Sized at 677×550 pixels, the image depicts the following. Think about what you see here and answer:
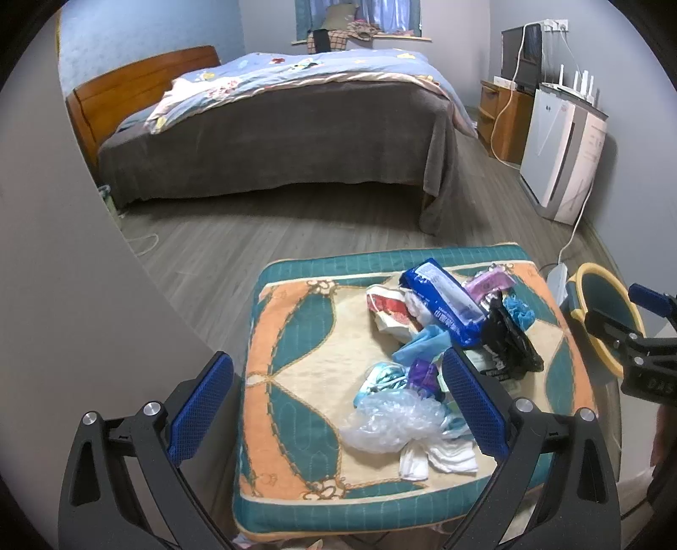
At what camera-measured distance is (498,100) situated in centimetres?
105.4

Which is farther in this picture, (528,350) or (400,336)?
(400,336)

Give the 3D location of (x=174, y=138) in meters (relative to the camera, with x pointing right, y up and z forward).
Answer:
(-0.716, 0.616, 0.847)

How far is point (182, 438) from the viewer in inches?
2.42

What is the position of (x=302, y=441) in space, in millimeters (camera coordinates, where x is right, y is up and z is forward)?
(-42, -191, 261)

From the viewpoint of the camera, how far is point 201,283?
0.768 metres

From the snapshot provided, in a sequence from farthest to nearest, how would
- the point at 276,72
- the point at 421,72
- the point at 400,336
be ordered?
the point at 276,72, the point at 421,72, the point at 400,336

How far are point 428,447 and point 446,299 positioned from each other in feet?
0.625

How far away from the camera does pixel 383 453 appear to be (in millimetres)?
247

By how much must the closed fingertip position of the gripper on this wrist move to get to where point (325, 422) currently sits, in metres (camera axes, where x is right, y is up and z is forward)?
(-0.015, -0.136, 0.146)

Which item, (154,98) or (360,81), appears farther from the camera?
(154,98)

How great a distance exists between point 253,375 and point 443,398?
0.244 m

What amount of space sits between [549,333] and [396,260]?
0.294 metres

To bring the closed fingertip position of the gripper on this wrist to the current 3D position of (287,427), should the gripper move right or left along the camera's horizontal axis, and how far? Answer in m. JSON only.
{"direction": "left", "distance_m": 0.061}

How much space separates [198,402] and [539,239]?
44.66 inches

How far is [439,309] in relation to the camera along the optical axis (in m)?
0.310

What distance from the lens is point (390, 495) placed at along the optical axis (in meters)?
0.208

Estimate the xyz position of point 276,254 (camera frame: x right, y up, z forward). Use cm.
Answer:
(-20.0, 8.0, 82.3)

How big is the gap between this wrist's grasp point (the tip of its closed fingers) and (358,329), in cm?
23.9

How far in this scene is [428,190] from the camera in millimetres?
721

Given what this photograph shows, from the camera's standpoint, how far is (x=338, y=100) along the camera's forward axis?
66.3 centimetres

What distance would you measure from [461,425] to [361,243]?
0.664m

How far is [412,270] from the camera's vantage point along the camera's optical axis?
0.352m

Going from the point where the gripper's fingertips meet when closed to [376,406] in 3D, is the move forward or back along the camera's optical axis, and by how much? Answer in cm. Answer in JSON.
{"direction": "forward", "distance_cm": 11.8}

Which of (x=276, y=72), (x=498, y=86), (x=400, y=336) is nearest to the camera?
(x=400, y=336)

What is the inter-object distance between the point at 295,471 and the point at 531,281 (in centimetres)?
47.6

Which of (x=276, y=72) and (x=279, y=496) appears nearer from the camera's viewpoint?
(x=279, y=496)
